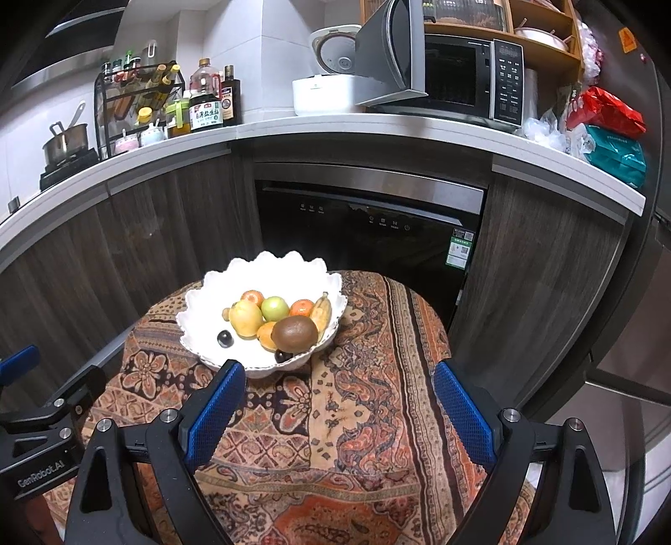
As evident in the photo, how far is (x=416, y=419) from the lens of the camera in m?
0.295

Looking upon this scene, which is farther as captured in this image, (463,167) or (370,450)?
(463,167)

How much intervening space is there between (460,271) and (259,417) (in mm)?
471

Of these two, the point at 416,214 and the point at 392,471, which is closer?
the point at 392,471

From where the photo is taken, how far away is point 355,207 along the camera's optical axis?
0.565 meters

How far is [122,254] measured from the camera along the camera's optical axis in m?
0.428

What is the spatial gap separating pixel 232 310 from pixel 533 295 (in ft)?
1.933

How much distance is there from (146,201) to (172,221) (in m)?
0.093

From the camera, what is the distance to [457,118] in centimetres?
52.7

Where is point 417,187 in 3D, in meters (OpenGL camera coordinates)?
(0.153, 0.198, -0.465)

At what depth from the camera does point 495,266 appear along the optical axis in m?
0.463

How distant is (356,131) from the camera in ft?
1.417

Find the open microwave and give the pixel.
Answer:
(440, 71)

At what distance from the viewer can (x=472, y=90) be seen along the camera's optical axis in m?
0.446

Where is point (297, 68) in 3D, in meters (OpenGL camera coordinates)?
(-0.161, 0.852, -0.724)

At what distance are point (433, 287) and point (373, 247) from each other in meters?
0.169

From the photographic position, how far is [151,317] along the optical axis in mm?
450
